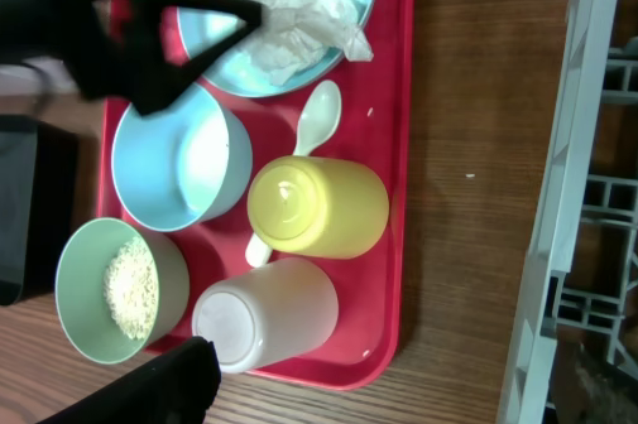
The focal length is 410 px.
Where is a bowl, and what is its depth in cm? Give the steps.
Position in the image: (96, 336)
Edge pixels: (60, 322), (175, 245)
Apparent size = √((175 - 60)² + (322 - 245)²) = 138 px
Real size ≈ 12.0 cm
Distance from the camera = focal length · real size / apparent size = 410 · 12.0 / 138 = 35.7 cm
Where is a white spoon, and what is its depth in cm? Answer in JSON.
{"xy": [317, 123], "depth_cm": 31.2}
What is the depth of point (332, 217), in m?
0.235
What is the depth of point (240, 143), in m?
0.316
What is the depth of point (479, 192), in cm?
28.5
